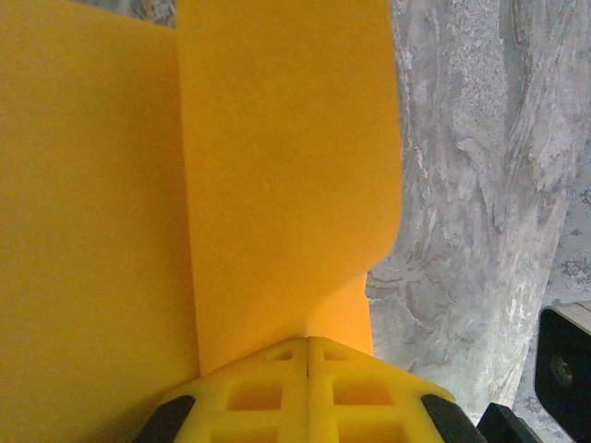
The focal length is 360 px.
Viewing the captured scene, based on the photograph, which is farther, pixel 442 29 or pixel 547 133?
pixel 547 133

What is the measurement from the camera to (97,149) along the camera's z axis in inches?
1.89

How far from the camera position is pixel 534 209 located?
31.2cm

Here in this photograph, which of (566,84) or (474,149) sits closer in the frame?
(474,149)

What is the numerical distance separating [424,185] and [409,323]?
0.059 metres

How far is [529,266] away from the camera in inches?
14.06

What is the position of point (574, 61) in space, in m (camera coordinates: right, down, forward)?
(0.233, -0.136, 0.304)

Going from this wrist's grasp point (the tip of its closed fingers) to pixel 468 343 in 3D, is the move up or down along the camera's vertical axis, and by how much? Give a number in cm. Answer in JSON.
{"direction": "down", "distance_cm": 4.5}

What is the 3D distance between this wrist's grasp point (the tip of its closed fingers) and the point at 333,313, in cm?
1.4

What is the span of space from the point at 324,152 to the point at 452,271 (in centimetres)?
13.0

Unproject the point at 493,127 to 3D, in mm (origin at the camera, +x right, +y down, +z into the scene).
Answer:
(96, -47, 179)

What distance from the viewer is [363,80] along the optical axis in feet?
0.262

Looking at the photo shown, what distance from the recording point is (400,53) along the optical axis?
0.332 ft

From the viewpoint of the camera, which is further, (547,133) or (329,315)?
(547,133)

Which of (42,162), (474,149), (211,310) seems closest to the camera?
(42,162)

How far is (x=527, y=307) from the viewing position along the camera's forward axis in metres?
0.417

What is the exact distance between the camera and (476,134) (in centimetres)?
16.1

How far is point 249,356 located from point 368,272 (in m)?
0.050

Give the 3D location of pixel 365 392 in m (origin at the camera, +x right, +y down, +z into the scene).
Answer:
(0.013, 0.034, 0.071)

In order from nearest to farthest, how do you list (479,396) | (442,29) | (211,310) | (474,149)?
1. (211,310)
2. (442,29)
3. (474,149)
4. (479,396)

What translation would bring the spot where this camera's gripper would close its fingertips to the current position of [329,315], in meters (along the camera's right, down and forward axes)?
(0.006, -0.011, 0.002)

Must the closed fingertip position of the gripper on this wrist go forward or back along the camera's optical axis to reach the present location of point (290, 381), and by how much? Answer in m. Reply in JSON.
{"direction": "back", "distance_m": 0.025}

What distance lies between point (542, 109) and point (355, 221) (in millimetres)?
240

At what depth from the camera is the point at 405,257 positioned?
5.25 inches

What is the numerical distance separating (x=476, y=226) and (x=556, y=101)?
6.77 inches

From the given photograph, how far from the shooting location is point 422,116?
0.392ft

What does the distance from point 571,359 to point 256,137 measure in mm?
124
